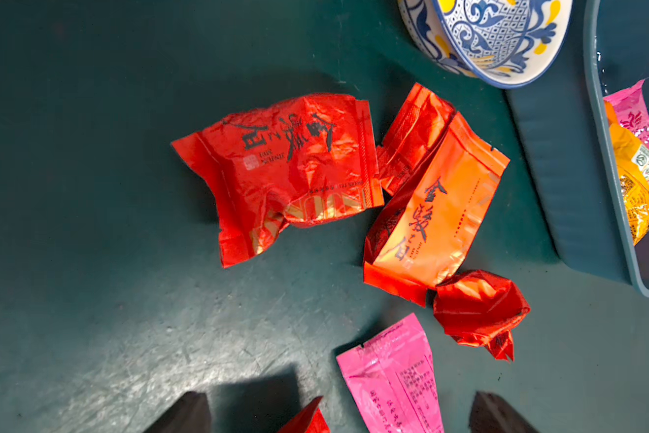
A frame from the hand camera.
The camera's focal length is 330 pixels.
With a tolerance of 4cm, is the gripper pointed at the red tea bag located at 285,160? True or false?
False.

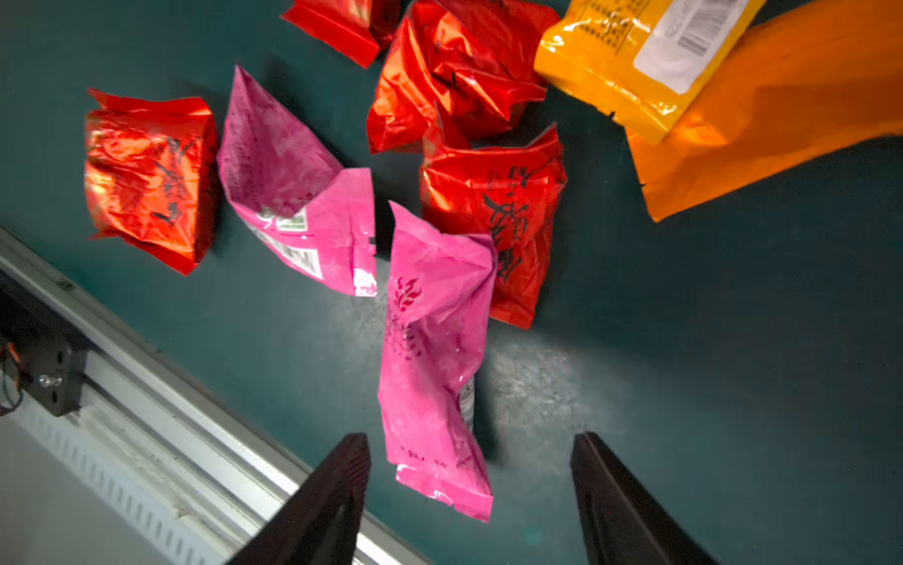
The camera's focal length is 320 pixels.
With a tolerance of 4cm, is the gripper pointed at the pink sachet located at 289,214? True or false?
False.

